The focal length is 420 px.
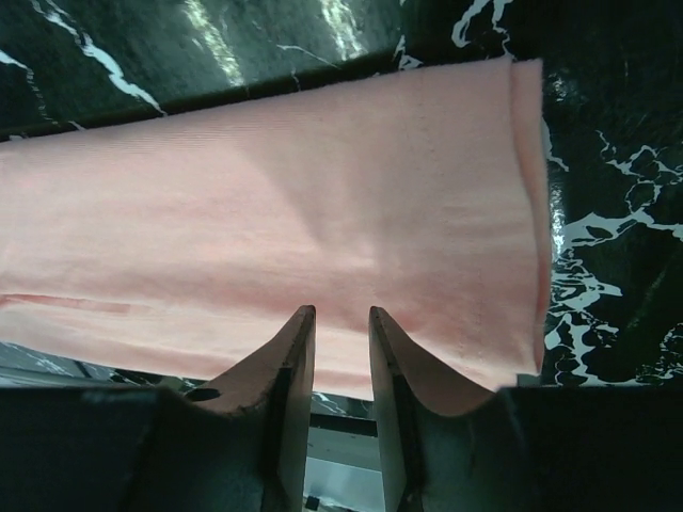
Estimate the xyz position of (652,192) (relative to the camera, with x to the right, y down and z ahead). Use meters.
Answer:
(0.084, -0.019, 0.112)

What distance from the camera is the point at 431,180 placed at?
13.0 centimetres

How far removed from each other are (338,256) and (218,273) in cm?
7.0

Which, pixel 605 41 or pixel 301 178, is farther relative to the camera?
pixel 301 178

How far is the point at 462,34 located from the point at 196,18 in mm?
68

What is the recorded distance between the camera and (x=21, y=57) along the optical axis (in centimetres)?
13.6

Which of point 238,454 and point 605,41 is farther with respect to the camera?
point 605,41

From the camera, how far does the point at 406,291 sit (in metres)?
0.179

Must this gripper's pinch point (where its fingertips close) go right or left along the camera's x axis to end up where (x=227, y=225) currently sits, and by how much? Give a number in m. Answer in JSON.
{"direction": "left", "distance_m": 0.048}

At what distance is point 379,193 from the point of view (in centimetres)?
14.0

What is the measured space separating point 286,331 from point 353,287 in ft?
0.240

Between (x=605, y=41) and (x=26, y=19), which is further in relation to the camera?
(x=26, y=19)

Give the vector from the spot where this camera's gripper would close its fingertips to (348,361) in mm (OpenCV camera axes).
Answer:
(3, 41, 101)

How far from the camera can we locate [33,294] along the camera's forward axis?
11.26 inches

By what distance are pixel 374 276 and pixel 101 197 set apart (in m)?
0.125

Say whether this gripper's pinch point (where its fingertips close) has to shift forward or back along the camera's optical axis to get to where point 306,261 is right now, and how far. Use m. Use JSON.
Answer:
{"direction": "forward", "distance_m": 0.034}

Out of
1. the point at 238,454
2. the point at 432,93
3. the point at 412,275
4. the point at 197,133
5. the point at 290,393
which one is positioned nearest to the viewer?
the point at 238,454

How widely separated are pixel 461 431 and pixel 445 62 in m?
0.087

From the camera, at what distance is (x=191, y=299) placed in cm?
22.6

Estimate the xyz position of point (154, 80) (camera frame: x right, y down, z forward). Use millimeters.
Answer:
(-59, -56, 128)

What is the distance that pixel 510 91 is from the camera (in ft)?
0.326

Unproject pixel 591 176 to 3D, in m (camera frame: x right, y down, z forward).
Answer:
(0.068, -0.023, 0.114)

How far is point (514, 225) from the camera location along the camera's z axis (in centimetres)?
13.5

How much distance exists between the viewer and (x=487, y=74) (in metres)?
0.098

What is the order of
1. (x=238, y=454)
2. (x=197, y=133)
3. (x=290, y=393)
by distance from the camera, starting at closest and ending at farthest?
1. (x=238, y=454)
2. (x=290, y=393)
3. (x=197, y=133)

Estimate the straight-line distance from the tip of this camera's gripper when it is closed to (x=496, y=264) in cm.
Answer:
6.0
